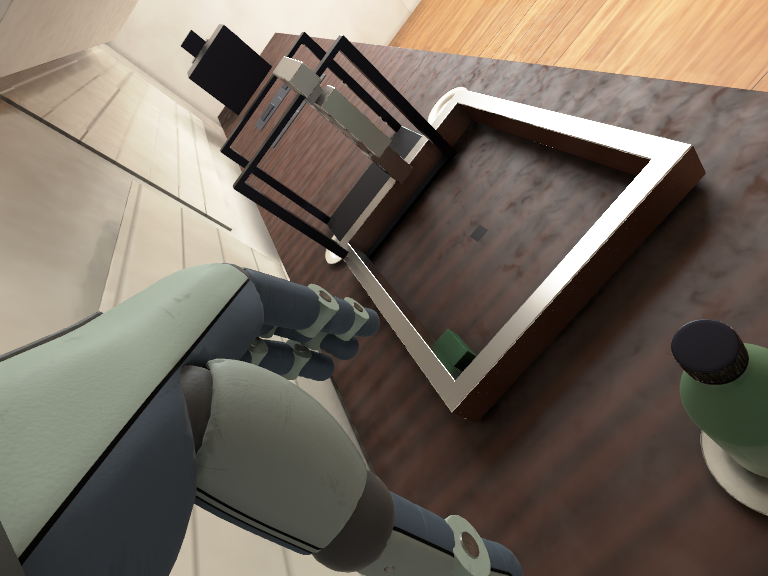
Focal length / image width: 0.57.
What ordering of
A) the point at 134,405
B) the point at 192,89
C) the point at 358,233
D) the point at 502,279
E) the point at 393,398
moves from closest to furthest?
the point at 134,405 < the point at 502,279 < the point at 393,398 < the point at 358,233 < the point at 192,89

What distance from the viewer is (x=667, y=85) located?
24.97 inches

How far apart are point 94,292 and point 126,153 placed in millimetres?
913

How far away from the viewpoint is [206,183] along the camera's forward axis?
1.883 meters

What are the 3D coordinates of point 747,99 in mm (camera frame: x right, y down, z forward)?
(438, -227, 544)

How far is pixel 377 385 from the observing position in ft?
2.553

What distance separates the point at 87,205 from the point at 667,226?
44.80 inches

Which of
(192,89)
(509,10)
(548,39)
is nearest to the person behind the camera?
(548,39)

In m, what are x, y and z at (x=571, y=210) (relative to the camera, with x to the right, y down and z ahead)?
(0.272, -0.112, 0.654)

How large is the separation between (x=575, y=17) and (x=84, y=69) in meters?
2.422

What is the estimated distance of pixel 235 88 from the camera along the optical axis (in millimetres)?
2633

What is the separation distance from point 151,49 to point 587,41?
307.5 centimetres

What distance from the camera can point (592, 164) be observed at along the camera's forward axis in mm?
665

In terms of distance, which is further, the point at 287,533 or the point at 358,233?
the point at 358,233

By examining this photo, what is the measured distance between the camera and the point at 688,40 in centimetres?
176.5

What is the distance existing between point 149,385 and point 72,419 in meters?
0.011

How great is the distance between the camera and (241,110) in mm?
2700

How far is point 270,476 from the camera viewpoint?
0.074m

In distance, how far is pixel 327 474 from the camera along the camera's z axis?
8.0 cm

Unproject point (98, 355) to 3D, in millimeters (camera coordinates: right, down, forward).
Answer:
(-42, 10, 66)

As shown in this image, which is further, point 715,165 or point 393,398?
point 393,398

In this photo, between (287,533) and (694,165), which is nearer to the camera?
(287,533)

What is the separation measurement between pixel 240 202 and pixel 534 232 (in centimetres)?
167.0
